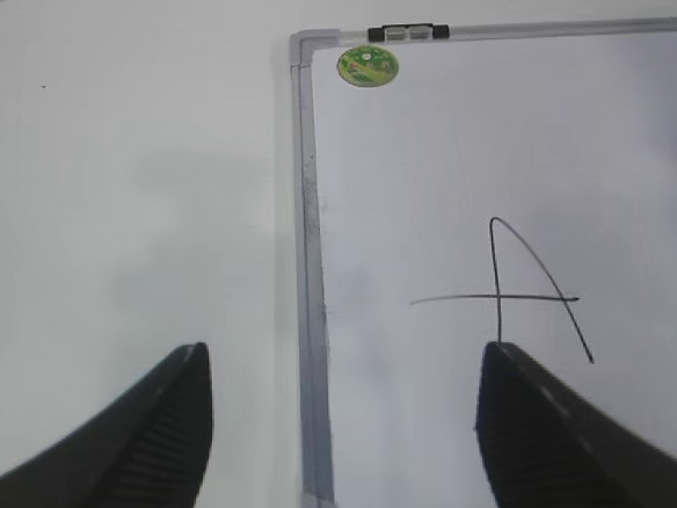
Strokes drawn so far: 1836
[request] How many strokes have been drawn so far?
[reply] 1836 strokes
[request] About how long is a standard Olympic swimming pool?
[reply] 50 metres
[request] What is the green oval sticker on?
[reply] The green oval sticker is on the white board, near its top left corner.
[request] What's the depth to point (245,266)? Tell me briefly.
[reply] Looks like 40.1 centimetres.
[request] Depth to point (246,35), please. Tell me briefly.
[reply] Close to 53.6 centimetres.
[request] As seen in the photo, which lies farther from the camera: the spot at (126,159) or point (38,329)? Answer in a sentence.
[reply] The spot at (126,159) is further away.
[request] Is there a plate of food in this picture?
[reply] No, there isn't.
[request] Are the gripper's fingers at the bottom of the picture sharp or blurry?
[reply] The dark gripper fingers look blurry and out of focus.
